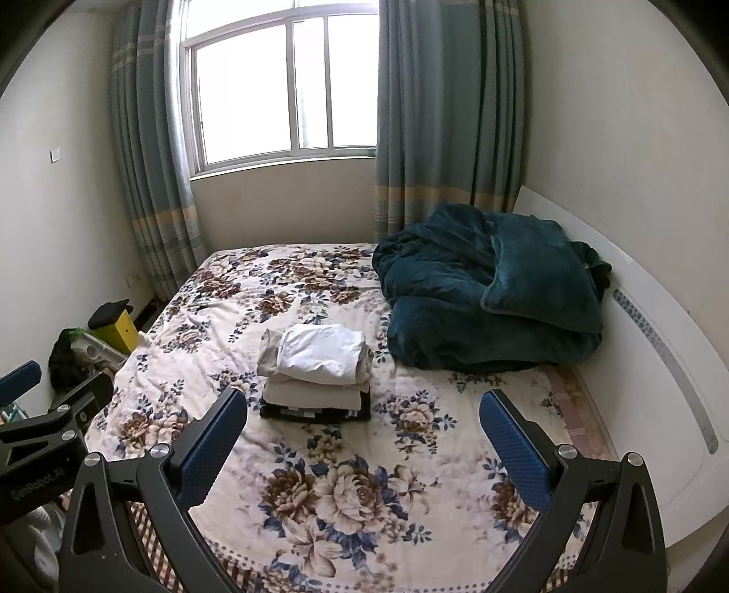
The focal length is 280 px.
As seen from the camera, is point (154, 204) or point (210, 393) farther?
point (154, 204)

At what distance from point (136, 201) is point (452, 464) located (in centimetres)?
236.6

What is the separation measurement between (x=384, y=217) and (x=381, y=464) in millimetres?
1366

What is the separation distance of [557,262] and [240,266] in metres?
1.500

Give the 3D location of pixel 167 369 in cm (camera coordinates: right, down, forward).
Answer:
(-73.4, 22.8, 84.7)

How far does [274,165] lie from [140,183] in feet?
3.383

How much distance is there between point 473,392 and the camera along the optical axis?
31.41 inches

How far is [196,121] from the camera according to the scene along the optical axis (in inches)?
54.82

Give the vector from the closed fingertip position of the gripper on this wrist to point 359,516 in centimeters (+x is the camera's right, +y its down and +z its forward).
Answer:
(-1.1, 44.5, 38.9)

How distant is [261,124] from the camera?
4.877 ft

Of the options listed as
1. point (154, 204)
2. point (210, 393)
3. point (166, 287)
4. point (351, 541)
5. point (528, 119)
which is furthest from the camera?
point (166, 287)

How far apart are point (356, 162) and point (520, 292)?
1.234 m

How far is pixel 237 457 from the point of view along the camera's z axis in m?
0.612

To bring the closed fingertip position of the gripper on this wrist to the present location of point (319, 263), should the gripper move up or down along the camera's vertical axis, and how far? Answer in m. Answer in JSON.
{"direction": "up", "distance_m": 0.266}

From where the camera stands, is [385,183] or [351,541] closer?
[351,541]

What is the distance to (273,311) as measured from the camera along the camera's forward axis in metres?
1.121

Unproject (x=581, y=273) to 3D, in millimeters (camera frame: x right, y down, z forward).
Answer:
(704, -114, 697)

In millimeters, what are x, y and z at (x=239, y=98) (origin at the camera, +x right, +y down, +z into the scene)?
(-833, -1411, 1349)

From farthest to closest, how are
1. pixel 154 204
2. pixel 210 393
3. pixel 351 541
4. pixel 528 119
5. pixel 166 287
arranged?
1. pixel 166 287
2. pixel 154 204
3. pixel 528 119
4. pixel 210 393
5. pixel 351 541

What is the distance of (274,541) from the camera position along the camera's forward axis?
44.4 cm

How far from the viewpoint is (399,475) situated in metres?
0.600

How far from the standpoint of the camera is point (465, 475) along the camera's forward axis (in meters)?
0.584

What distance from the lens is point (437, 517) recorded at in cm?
49.7

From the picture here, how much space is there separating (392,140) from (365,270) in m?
0.738

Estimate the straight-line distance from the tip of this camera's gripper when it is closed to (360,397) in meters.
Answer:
0.603

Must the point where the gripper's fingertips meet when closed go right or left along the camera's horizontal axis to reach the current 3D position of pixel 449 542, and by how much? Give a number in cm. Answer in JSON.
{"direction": "right", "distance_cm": 19.1}

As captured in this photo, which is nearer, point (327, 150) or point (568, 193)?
point (568, 193)
